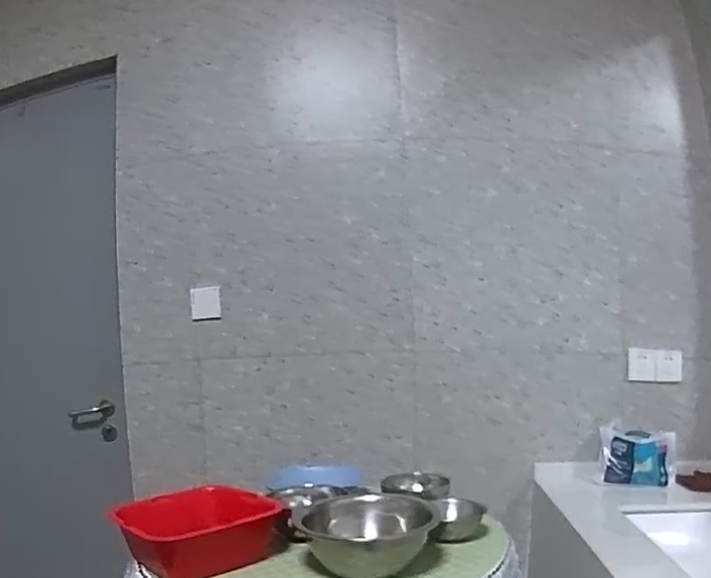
depth of point column 393, row 199:
6 feet
distance from camera to point column 530, row 521:
6 feet
camera range to point column 364, row 457:
6 feet
camera depth of point column 500, row 316:
6 feet
camera range to point column 237, row 279:
6 feet
camera range to point column 306, row 60:
6 feet
point column 254, row 362 camera range:
6 feet
